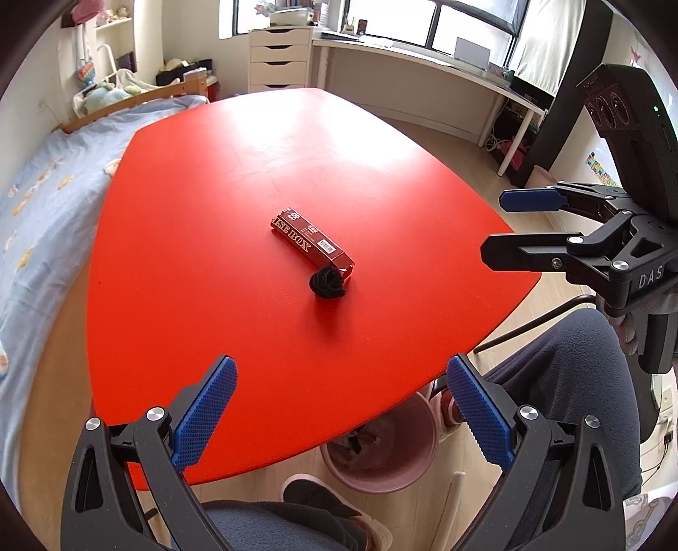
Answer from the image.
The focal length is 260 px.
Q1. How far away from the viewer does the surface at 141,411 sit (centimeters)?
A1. roughly 13.8 centimeters

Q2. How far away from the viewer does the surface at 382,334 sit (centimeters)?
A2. roughly 20.2 centimeters

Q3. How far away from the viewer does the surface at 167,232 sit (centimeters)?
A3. roughly 23.4 centimeters

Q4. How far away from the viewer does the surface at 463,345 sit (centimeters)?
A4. roughly 20.3 centimeters

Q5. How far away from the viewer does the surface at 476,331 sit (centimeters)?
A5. roughly 21.2 centimeters

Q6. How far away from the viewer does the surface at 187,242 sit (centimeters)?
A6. roughly 23.0 centimeters

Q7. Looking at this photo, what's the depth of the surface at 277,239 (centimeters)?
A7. roughly 24.4 centimeters

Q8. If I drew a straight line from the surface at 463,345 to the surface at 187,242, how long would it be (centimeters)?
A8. roughly 27.9 centimeters

